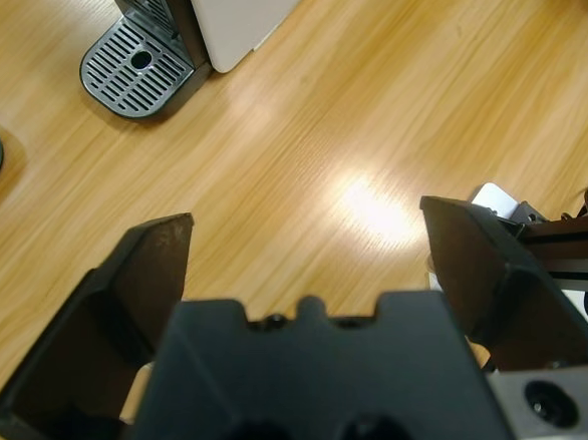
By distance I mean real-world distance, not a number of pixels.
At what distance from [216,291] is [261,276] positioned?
0.045m

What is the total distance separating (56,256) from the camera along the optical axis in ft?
0.904

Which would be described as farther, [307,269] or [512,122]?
[512,122]

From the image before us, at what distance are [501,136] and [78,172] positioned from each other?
1.421ft

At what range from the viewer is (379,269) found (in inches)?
11.60

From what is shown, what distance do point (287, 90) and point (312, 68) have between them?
0.036 metres

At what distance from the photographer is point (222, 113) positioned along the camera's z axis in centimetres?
30.5

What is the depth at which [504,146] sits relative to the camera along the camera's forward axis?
0.322 metres

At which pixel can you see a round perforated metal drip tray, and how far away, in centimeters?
(136,69), 27.7 centimeters

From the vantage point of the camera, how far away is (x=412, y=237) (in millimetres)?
302

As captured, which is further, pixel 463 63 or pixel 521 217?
pixel 463 63

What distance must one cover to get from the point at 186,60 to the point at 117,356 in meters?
0.271

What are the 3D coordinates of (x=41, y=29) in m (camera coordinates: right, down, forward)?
(-0.251, -0.189, 0.302)

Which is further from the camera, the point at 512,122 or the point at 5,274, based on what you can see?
the point at 512,122

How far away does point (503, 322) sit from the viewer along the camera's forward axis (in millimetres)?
78

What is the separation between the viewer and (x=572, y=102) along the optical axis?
1.104 ft

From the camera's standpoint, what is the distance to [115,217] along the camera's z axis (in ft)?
0.932

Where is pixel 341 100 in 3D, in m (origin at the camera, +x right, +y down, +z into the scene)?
(0.050, -0.124, 0.316)
